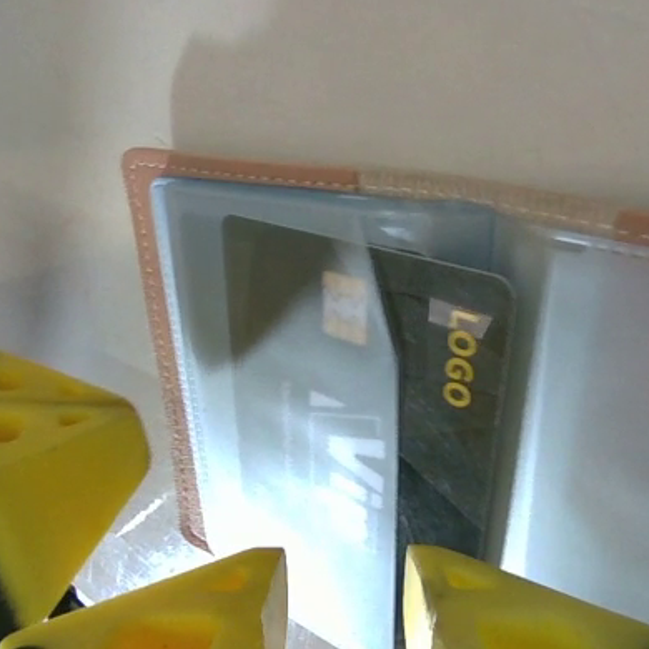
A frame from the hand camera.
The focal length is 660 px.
Prompt: Measured only along the gripper's pointing direction, how far away from the fingertips is the dark credit card located at (450,421)?
[A] 0.034 metres
[B] 0.019 metres
[C] 0.110 metres
[D] 0.061 metres
Response: [B] 0.019 metres

Prompt: Lateral shift needed to align the end effector with the dark credit card located at (450,421) (meters)?
Response: right 0.016 metres

Prompt: on the wrist cam picture how far up or down is the dark credit card located at (450,421) from where the fingers aim
(Unit: meters)
Response: up 0.015 metres

